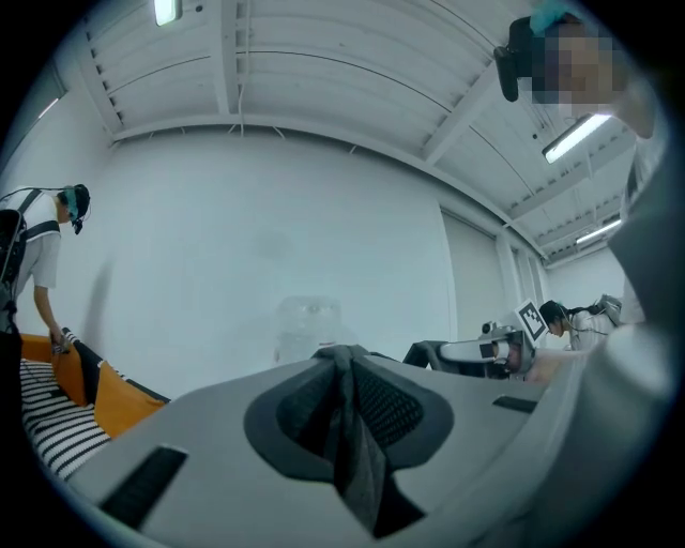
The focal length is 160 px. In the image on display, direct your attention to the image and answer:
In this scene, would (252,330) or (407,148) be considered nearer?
(252,330)

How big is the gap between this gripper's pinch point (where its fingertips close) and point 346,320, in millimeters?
784

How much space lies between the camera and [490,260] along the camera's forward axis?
173.1cm

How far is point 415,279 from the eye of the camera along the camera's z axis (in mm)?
1076

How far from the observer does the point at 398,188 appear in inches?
52.27

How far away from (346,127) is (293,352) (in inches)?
65.73

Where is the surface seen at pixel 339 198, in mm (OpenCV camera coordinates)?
(-10, -533, 1103)

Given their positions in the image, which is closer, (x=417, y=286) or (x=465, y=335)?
(x=417, y=286)

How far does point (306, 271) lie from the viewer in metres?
0.89

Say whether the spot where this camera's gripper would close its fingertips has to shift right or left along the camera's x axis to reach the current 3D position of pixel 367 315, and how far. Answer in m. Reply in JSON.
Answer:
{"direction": "right", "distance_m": 0.144}

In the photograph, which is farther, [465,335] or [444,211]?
[444,211]

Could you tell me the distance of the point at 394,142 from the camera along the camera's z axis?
124.7 cm

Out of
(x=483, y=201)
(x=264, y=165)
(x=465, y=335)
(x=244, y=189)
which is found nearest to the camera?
(x=244, y=189)

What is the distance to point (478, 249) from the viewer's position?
1689mm

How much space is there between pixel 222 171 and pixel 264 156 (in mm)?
354

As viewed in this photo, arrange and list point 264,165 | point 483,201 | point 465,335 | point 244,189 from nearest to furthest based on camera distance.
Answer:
1. point 244,189
2. point 264,165
3. point 465,335
4. point 483,201

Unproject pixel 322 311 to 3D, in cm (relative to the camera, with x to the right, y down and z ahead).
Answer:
(-6.8, 14.7, 58.4)

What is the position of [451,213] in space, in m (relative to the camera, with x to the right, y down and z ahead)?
(1.353, -0.726, 1.702)

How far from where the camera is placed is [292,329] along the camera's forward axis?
1.746 feet

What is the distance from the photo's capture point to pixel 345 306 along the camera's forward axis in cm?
88.6

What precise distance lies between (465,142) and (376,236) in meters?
1.46

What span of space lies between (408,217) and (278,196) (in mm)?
1006

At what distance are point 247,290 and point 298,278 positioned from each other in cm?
27.6

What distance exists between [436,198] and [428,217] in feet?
1.26

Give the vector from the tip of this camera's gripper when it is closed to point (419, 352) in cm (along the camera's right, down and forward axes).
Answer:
(10.3, 6.1, 9.4)

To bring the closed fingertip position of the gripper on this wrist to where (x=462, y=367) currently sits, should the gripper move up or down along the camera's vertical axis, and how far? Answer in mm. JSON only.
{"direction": "down", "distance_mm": 77}

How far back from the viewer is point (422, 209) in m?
1.34
